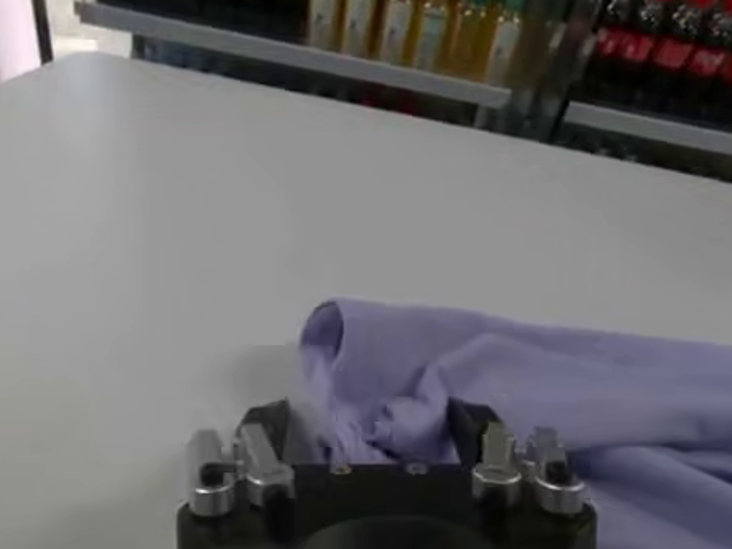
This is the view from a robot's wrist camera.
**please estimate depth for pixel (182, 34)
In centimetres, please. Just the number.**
103.2

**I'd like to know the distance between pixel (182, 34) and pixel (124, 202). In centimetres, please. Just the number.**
82.9

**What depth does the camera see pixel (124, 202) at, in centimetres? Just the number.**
35.1

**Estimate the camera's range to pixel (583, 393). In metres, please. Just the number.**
0.274

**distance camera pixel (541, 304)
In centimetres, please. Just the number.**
35.5

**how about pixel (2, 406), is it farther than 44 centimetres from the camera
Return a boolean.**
False

